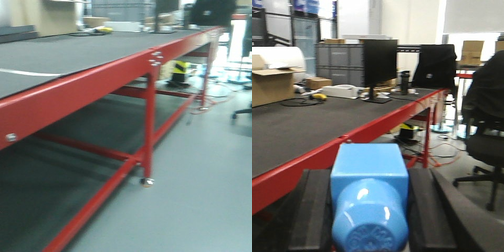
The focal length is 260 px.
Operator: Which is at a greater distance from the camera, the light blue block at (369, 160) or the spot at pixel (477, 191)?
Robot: the spot at pixel (477, 191)
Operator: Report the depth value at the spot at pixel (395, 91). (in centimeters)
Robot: 251.9 centimetres
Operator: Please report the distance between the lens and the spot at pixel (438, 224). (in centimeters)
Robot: 8.4 centimetres
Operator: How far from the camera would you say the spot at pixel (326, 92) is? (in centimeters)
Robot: 210.2 centimetres
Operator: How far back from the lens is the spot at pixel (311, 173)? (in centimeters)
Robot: 10.6 centimetres
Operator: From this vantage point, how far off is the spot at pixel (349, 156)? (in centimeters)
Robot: 11.3 centimetres
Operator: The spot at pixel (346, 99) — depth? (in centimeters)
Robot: 201.1 centimetres
